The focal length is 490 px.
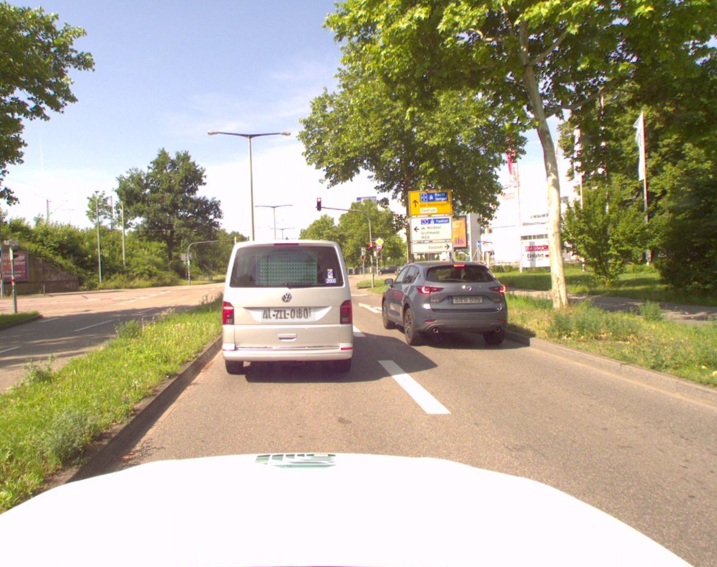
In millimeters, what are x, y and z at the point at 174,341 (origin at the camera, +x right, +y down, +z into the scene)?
(-3220, 989, 8203)

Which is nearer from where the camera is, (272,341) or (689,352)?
(272,341)

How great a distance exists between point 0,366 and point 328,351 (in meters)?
6.28

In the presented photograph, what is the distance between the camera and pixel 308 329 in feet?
21.5

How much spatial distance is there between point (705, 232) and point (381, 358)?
1339cm

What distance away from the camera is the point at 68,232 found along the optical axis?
162ft

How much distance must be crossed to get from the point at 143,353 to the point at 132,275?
51.7 metres

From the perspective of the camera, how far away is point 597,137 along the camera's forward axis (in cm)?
1519

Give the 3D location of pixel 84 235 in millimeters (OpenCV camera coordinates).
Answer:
(-37689, -6498, 62896)

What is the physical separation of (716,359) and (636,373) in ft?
2.93

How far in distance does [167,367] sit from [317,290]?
221cm

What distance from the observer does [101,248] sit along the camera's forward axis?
53058mm

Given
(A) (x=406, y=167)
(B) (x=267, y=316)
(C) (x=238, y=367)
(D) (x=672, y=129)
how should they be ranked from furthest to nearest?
1. (A) (x=406, y=167)
2. (D) (x=672, y=129)
3. (C) (x=238, y=367)
4. (B) (x=267, y=316)

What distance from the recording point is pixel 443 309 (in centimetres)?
925

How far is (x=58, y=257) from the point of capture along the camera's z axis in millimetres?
46687

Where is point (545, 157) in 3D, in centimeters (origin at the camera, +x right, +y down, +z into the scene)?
(448, -310, 1293)

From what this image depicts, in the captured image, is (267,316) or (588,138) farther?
(588,138)

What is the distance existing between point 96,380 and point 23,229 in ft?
169

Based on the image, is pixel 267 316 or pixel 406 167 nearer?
pixel 267 316

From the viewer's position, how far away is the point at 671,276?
19431 millimetres

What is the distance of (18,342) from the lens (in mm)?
11567

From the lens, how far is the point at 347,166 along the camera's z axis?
84.5ft

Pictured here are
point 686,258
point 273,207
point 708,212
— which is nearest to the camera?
point 708,212
